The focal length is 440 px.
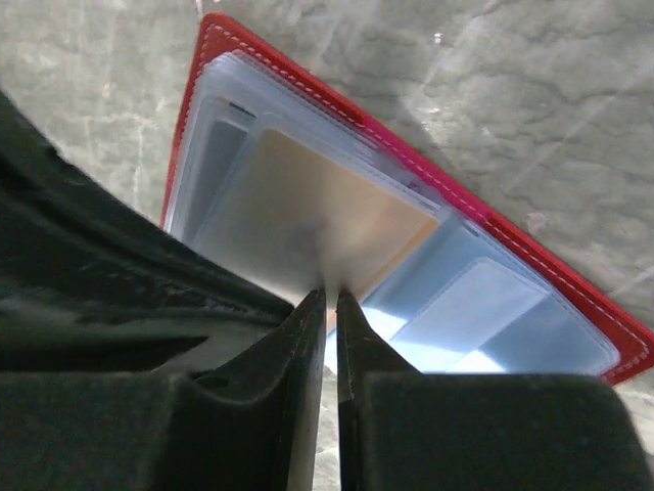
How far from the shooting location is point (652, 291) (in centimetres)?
10.9

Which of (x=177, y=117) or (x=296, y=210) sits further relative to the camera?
(x=177, y=117)

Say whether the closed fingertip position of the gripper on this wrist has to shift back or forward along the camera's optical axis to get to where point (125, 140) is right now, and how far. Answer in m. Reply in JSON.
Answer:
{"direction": "forward", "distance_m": 0.040}

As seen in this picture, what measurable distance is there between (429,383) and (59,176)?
3.28 inches

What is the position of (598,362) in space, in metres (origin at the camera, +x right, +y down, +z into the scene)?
(0.073, 0.031, 0.115)

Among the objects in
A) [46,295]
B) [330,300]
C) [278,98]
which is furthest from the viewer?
[330,300]

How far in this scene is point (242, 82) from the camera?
0.398ft

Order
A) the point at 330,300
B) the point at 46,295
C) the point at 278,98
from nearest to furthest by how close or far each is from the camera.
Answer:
the point at 46,295, the point at 278,98, the point at 330,300

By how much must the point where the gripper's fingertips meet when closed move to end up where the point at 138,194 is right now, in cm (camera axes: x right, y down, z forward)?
(-8.6, -4.1, 5.5)

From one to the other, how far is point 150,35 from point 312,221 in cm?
8.8

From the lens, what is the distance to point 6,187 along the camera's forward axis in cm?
7.1

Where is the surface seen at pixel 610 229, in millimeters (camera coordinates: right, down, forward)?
(71, -4, 107)

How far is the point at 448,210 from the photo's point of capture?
0.121 meters

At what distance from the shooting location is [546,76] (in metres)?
0.098

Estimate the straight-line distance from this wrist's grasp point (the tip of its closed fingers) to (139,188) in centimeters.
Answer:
10.9

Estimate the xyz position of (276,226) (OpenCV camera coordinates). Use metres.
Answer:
(-0.015, -0.006, 0.136)

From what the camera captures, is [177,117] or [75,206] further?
[177,117]

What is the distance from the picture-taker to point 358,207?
0.124m

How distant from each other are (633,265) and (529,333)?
0.032 m

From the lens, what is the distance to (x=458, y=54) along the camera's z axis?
106 millimetres

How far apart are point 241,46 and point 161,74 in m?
0.045

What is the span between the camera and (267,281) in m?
0.153

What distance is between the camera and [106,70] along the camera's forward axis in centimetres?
17.3

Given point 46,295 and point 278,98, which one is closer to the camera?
point 46,295

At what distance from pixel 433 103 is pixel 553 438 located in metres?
0.100

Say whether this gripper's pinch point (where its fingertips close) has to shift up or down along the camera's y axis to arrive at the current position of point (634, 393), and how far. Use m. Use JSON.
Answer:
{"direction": "down", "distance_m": 0.026}

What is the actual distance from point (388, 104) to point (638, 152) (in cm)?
6.1
